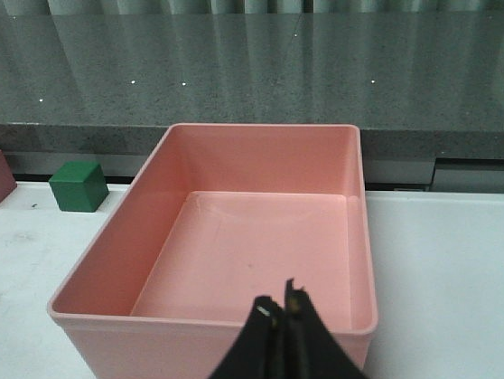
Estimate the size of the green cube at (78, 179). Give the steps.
Real span ≈ 6.7 cm
Edges: (78, 161), (78, 211)
Span in the image = 211 - 161 = 50 px
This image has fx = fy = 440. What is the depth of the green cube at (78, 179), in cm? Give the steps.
Depth = focal length · real span / span in the image = 440 · 6.7 / 50 = 59.0 cm
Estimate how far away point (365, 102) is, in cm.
63.1
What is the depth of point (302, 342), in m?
0.088
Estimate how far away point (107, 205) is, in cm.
60.4
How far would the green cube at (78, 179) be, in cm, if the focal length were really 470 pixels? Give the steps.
Depth = focal length · real span / span in the image = 470 · 6.7 / 50 = 63.0 cm
